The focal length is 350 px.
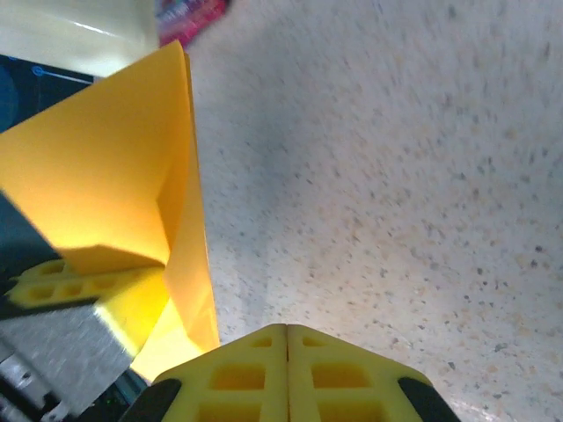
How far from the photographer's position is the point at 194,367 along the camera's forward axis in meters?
0.07

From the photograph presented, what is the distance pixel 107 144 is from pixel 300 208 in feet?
0.37

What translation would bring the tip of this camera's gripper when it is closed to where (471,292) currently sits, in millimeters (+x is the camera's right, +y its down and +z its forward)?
(72, -4, 40)

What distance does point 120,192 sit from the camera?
14.5 centimetres

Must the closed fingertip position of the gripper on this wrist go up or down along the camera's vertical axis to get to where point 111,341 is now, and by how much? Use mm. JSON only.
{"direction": "down", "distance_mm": 19}

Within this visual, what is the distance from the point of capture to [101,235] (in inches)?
5.91

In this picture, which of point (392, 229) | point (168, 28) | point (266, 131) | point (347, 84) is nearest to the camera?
point (392, 229)

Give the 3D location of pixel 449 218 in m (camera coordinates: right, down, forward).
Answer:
(0.069, 0.002, 0.141)

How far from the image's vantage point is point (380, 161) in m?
0.17

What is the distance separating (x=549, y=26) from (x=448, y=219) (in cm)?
7.4

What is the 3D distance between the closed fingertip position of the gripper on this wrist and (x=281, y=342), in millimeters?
15

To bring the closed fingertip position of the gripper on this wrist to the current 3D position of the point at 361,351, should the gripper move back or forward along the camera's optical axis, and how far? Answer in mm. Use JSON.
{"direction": "back", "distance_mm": 19}

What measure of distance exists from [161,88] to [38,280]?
101mm

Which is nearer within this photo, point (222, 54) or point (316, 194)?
point (316, 194)

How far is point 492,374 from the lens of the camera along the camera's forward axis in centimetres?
12.7

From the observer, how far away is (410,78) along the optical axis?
15.6 cm

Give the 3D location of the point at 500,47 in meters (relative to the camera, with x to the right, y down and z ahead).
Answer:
(0.082, -0.063, 0.128)

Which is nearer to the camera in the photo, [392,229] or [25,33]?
[392,229]

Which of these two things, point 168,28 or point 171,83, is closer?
point 171,83

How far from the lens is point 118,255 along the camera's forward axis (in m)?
0.16

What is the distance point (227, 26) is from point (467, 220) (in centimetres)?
24.8

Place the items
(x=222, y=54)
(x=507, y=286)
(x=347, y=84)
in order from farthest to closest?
(x=222, y=54) > (x=347, y=84) > (x=507, y=286)

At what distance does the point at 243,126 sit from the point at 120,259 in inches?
5.64

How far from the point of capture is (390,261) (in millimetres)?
162

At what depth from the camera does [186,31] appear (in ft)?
1.04

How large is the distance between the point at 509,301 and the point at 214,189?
0.746ft

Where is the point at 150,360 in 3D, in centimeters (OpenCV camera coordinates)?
(-6.5, 7.2, 16.8)
